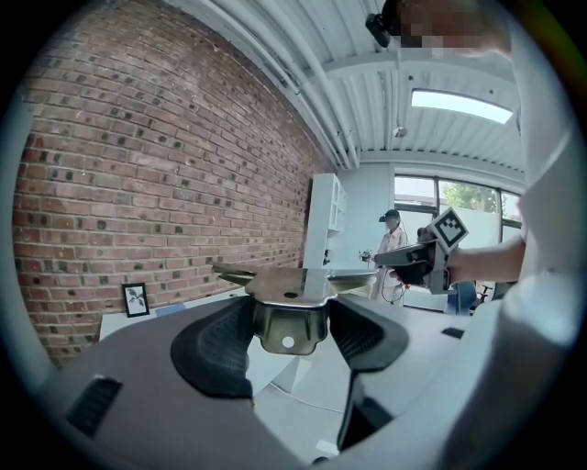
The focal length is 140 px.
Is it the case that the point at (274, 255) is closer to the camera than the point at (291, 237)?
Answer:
yes
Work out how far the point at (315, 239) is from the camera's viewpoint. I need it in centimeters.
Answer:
around 158 cm
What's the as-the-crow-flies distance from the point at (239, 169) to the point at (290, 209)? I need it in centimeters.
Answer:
around 67 cm
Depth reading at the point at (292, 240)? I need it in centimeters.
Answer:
around 150 cm
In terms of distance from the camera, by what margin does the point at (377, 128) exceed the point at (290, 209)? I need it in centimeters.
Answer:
around 30 cm
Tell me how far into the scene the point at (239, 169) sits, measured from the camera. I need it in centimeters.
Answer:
around 83 cm
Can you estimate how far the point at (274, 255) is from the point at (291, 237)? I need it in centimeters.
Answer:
around 30 cm
